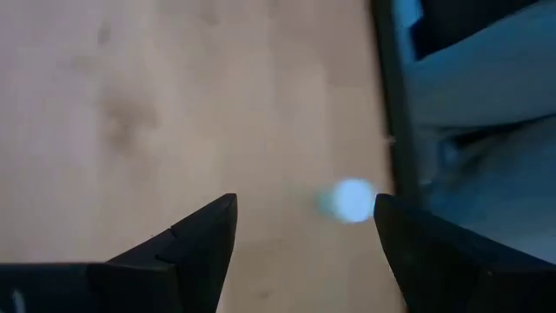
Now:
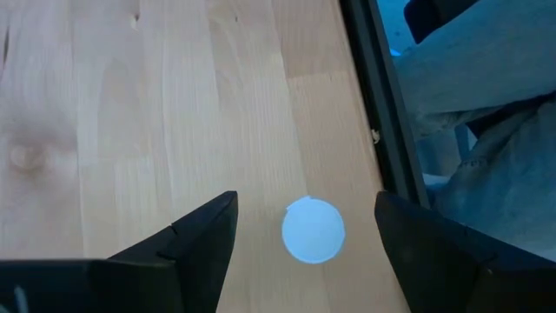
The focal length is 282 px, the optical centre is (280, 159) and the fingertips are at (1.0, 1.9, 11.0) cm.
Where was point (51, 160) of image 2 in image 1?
[138, 132]
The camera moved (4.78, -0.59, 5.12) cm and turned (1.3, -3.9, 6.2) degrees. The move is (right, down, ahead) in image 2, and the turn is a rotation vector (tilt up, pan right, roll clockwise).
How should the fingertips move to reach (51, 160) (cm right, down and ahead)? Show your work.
Same point in image 1: (138, 132)
Lens distortion: small
Without the rotation = (138, 132) rotated by (-1.3, 3.9, -6.2) degrees = (160, 153)
Parallax in x = 160 - 51 = 109 px
Pixels from centre = 160 - 280 = -120 px
Depth = (focal length · move right - pixels from centre · move ahead) / parallax = (282 · 4.78 - (-120) · 5.12) / 109 = (1347.96 - (-614.4)) / 109 = 1962.36 / 109 = 18.0 cm
Right of the camera ≈ -14.8 cm
Down from the camera ≈ 0.1 cm
From the fingertips = (right, down, depth) - fingertips = (-14.8, 0.1, 18.0) - (1.0, 1.9, 11.0) = (-15.8, -1.8, 7.0) cm
Would closing now pinch that exact spot? no
